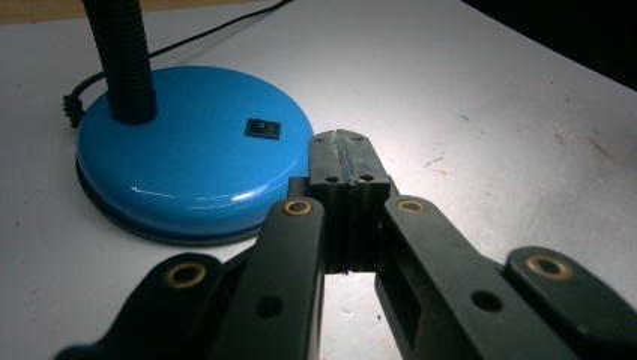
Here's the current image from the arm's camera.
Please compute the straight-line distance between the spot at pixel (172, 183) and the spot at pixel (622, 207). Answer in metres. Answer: 0.351m
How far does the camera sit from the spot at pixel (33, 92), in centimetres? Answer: 21.8cm
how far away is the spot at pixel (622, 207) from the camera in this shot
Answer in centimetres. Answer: 27.5cm
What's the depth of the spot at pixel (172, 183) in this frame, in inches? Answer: 6.6in
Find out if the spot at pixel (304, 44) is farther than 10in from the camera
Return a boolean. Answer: true
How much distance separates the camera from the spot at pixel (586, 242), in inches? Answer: 9.4in
